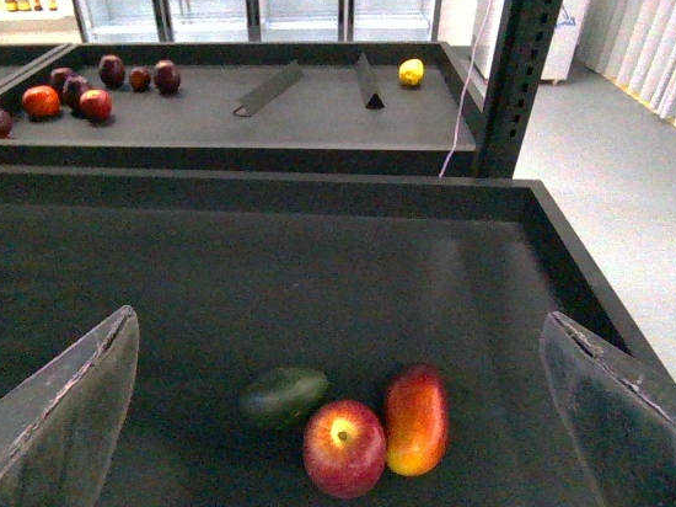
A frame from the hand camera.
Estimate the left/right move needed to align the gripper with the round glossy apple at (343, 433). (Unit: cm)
right: 3
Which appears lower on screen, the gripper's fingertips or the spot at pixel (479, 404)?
the spot at pixel (479, 404)
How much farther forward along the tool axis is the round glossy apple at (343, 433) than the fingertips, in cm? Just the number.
21
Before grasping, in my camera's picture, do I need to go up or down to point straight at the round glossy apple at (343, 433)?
down
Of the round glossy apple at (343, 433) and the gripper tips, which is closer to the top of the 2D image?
the gripper tips
